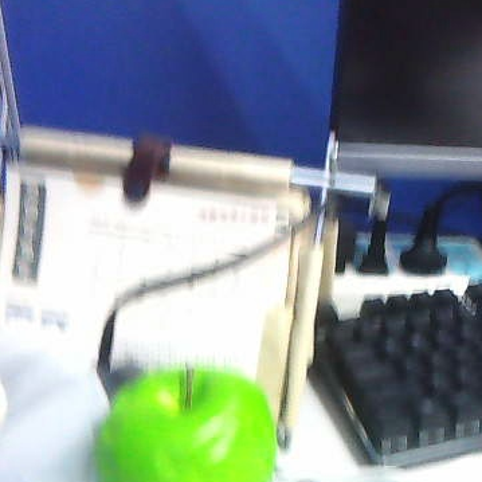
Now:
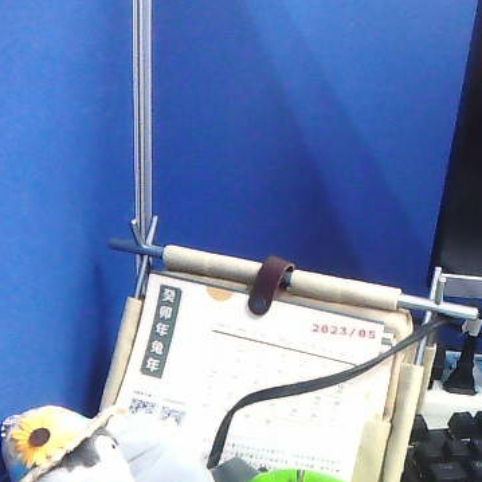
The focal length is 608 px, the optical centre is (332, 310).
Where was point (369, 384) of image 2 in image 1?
[268, 272]
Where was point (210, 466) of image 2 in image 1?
[98, 370]
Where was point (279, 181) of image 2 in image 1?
[160, 58]
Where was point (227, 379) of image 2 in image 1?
[111, 278]
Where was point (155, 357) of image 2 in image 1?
[25, 260]
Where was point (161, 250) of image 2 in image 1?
[17, 142]
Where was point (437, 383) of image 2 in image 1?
[348, 269]
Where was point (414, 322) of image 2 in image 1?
[310, 204]
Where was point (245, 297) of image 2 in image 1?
[119, 189]
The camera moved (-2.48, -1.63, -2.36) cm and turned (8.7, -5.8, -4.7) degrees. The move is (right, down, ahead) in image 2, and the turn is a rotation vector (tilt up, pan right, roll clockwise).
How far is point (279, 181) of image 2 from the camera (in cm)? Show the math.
Match in image 1: (160, 58)
Lens distortion: small
Without the rotation = (160, 58) rotated by (-8.7, 5.8, 4.7) degrees = (248, 155)
Parallax in x = 248 − 279 = -31 px
Pixels from centre = 248 − 332 = -84 px
Depth = (focal length × move right − pixels from centre × move ahead) ÷ parallax = (608 × (-2.48) − (-84) × (-2.36)) ÷ (-31) = (-1507.84 − 198.24) ÷ (-31) = -1706.08 ÷ (-31) = 55.0 cm
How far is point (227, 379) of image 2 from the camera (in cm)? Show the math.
Match in image 1: (111, 278)
Lens distortion: small
Without the rotation = (111, 278) rotated by (-8.7, 5.8, 4.7) degrees = (178, 355)
Parallax in x = 178 − 227 = -49 px
Pixels from centre = 178 − 332 = -154 px
Depth = (focal length × move right − pixels from centre × move ahead) ÷ parallax = (608 × (-2.48) − (-154) × (-2.36)) ÷ (-49) = (-1507.84 − 363.44) ÷ (-49) = -1871.28 ÷ (-49) = 38.2 cm
